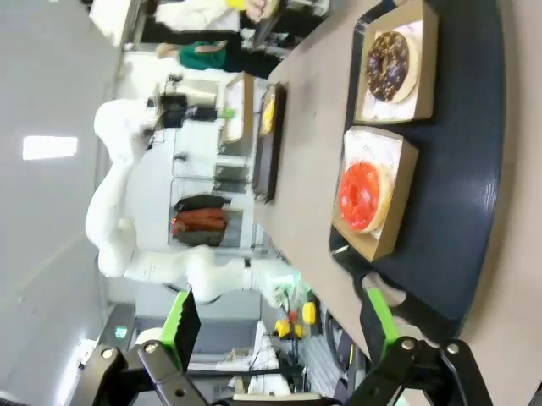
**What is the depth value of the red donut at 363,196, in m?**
0.367 metres.

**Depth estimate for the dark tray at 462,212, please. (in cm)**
25.2 centimetres.

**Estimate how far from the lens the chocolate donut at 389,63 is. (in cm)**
31.3 centimetres.

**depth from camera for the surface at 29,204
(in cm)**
206.4 centimetres.

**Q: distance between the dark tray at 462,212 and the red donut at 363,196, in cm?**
13.5 centimetres.

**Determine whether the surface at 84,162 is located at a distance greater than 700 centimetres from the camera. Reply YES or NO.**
NO.

